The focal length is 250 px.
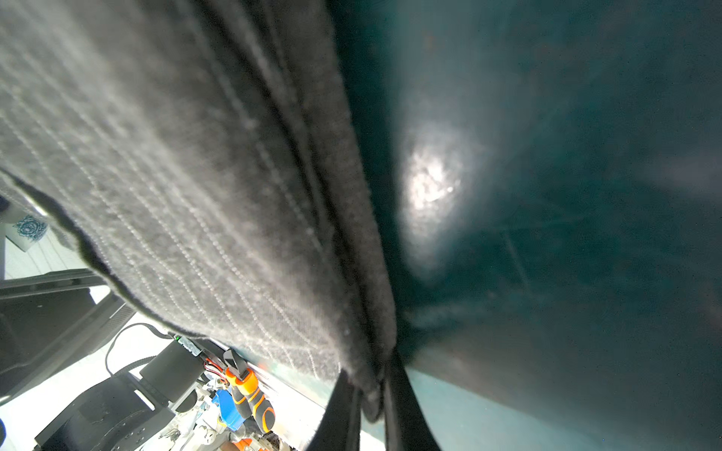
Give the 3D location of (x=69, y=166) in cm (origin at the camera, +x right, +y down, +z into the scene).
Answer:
(-7.5, -1.2, 6.4)

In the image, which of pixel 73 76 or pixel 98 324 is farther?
pixel 98 324

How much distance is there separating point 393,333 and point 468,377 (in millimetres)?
28

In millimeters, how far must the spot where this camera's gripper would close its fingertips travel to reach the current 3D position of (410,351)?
19

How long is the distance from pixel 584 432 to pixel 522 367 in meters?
0.03

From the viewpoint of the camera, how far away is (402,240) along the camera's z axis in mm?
62

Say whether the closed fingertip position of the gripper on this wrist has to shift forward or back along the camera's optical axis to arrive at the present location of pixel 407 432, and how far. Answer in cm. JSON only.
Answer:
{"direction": "back", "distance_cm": 3.5}

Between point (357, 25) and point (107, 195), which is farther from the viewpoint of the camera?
point (107, 195)

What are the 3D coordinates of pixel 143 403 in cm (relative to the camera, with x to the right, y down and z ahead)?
(-26.8, 20.8, 30.4)

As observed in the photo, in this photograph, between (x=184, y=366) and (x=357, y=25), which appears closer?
(x=357, y=25)

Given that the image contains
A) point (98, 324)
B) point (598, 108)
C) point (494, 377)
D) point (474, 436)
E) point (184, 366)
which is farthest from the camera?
point (184, 366)

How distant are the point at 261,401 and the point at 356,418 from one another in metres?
0.32

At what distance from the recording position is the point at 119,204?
66 millimetres

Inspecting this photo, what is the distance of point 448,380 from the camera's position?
0.284 feet

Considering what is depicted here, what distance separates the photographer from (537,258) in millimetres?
47

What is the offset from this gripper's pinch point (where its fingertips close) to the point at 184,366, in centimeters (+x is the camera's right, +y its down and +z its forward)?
(-24.7, 13.9, 25.1)

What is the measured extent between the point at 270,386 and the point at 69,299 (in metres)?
0.19

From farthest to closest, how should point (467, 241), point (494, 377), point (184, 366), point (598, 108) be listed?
1. point (184, 366)
2. point (494, 377)
3. point (467, 241)
4. point (598, 108)

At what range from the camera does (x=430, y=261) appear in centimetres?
6.1

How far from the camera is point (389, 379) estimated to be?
0.250 feet

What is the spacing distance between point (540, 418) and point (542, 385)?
0.67 inches

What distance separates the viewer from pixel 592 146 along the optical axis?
0.114 feet

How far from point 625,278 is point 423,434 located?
5.1cm

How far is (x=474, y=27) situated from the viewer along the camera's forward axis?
0.03m

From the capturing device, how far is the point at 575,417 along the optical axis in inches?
2.58

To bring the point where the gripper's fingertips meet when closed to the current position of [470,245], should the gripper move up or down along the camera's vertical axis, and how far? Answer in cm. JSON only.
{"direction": "up", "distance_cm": 4.5}

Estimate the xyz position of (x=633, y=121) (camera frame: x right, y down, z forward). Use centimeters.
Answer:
(3.3, -1.1, 3.1)
